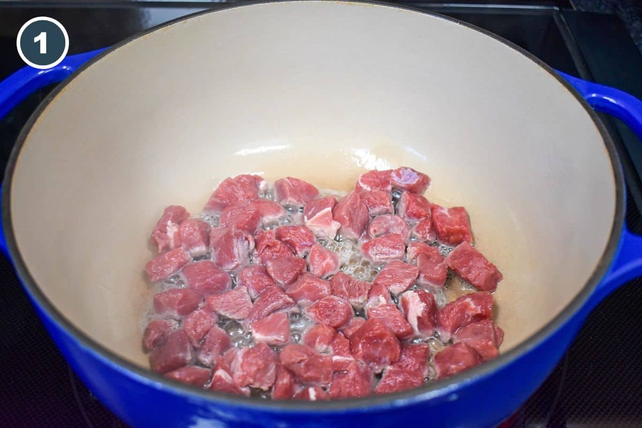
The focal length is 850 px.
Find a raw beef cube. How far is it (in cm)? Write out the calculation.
Location: (474, 267)
Opposite edges: (450, 251), (496, 284)
Size in pixels = √((496 − 450)² + (284 − 251)²) = 57 px
Real size ≈ 3.3 cm
Distance from the camera = focal length × real size ÷ size in pixels = 850 × 3.3 ÷ 57 = 49.2 cm
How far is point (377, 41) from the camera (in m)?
0.551
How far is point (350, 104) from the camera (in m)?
0.583
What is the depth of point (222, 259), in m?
0.509
